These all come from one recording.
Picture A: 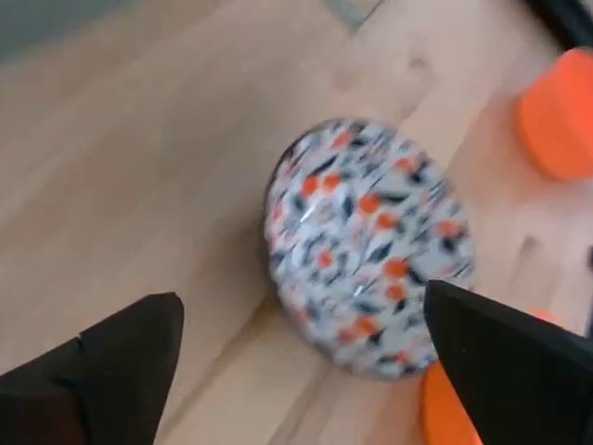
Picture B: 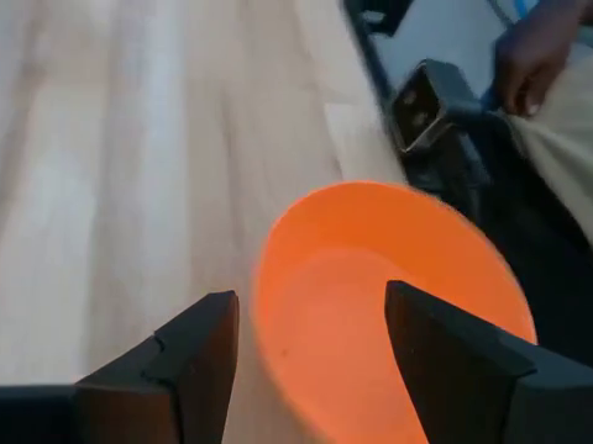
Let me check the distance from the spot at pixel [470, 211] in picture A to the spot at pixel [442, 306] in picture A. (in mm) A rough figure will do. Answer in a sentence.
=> It comes to 264 millimetres.
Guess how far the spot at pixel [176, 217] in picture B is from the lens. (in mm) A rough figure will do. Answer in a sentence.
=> Its depth is about 227 millimetres.
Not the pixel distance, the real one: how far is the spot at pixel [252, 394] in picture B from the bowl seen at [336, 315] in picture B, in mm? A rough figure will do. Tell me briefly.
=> About 60 millimetres, straight-line.
